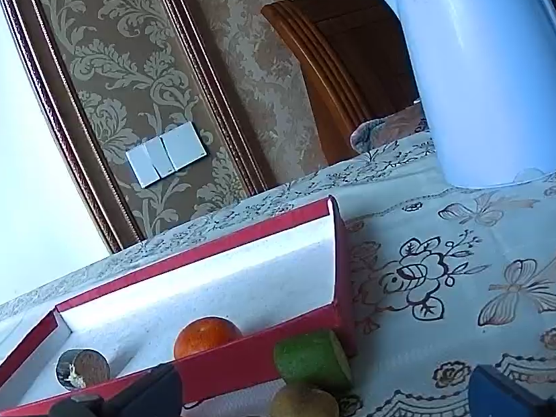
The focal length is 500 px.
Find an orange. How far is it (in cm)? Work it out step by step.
Location: (203, 334)
Opposite edges: (174, 344), (234, 324)
Span in pixels = √((234 - 174)² + (344 - 324)²) = 63 px
Real span ≈ 3.8 cm
Depth = focal length · real span / span in pixels = 500 · 3.8 / 63 = 30.2 cm
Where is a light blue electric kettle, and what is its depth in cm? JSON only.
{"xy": [498, 73], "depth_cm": 37.3}
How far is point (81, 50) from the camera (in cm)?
94.6
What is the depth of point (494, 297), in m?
0.26
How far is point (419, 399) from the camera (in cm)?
21.4
